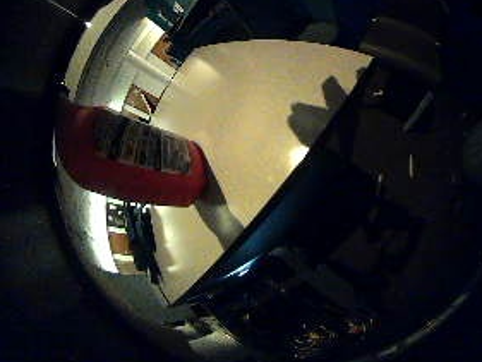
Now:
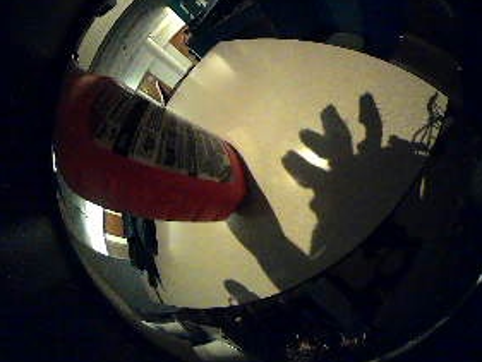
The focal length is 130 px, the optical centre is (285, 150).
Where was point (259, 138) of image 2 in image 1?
[214, 136]
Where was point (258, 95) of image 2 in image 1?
[215, 99]
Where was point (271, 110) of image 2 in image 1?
[223, 112]
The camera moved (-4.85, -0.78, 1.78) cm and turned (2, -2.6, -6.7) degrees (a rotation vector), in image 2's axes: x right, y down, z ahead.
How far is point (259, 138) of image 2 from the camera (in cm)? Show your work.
Same point in image 1: (214, 136)
Lens distortion: too large to triangulate
Estimated depth ≈ 12.4 cm
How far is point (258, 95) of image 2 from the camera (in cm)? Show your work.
Same point in image 1: (215, 99)
Lens distortion: too large to triangulate
Estimated depth ≈ 15.1 cm
